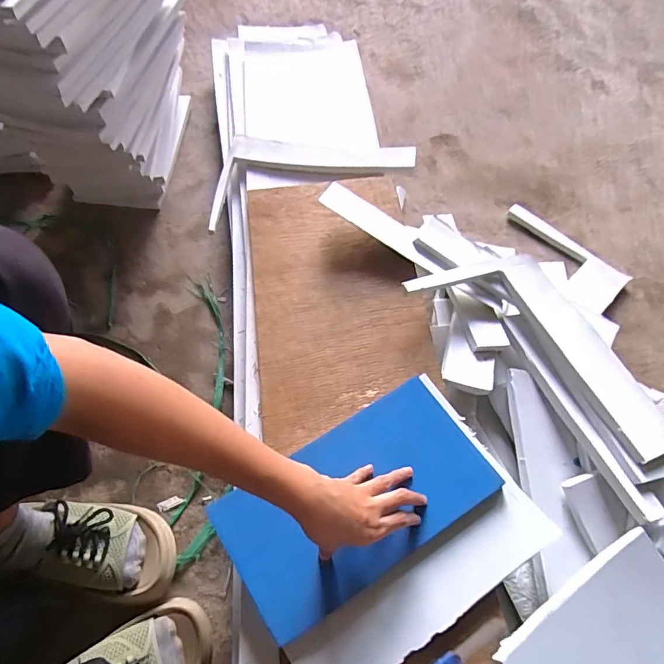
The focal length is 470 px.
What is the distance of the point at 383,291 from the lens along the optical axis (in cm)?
64.9

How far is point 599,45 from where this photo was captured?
3.749 feet

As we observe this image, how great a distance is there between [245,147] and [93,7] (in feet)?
0.89

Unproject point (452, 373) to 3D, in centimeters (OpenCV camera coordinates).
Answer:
(14.8, 5.6, 60.1)

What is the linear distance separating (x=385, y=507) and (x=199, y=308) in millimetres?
428

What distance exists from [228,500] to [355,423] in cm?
16.5

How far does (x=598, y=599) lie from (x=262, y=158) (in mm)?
724

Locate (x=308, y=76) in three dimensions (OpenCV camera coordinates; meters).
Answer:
(-0.050, -0.471, 0.909)

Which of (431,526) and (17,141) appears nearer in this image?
(431,526)

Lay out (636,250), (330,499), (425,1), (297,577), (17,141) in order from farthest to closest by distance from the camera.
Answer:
(425,1), (636,250), (17,141), (297,577), (330,499)

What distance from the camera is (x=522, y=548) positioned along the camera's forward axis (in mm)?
473

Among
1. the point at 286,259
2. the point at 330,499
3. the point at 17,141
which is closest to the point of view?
the point at 330,499

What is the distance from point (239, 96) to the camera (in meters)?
0.93

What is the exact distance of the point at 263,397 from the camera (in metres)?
0.56

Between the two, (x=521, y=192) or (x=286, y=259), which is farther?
(x=521, y=192)

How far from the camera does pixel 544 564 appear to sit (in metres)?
0.51

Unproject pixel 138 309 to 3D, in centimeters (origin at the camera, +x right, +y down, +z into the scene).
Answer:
(-30.5, -3.3, 70.7)

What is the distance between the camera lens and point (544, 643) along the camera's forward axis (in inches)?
17.29

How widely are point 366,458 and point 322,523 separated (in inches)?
5.46

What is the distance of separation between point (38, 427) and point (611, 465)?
581 mm

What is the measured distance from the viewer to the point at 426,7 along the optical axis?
46.42 inches

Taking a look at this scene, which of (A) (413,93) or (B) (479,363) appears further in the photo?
(A) (413,93)

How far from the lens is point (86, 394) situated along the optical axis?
268 mm
